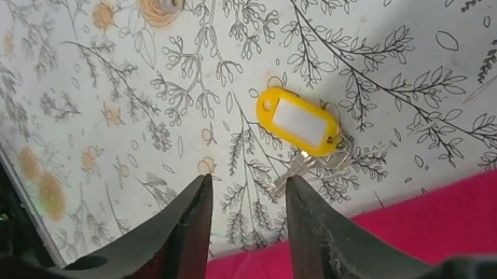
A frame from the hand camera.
Relative to the camera, what is the 3D location of the yellow tag? Give three values in cm along the axes x right, y down, z forward. (2.2, -0.5, 20.6)
